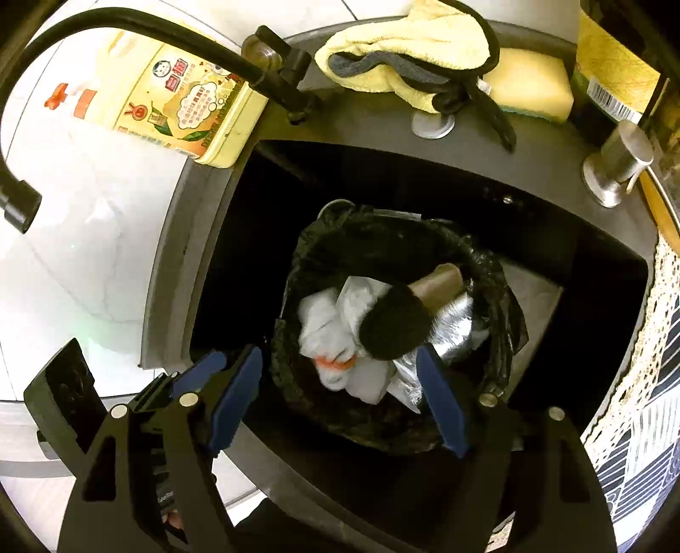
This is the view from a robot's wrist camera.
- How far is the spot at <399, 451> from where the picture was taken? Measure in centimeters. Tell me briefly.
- I'd say 20.7 centimetres.
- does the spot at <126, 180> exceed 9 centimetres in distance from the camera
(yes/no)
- Yes
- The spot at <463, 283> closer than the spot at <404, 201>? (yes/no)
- Yes
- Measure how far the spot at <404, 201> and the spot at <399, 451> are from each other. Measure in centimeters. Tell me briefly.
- Roughly 25.9 centimetres in a straight line.
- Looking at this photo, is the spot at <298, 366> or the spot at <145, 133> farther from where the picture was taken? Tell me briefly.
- The spot at <298, 366>, by depth.
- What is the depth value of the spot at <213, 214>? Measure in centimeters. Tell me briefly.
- 30.1 centimetres, roughly.
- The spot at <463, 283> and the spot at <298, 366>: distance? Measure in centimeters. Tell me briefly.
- ~20.8 centimetres
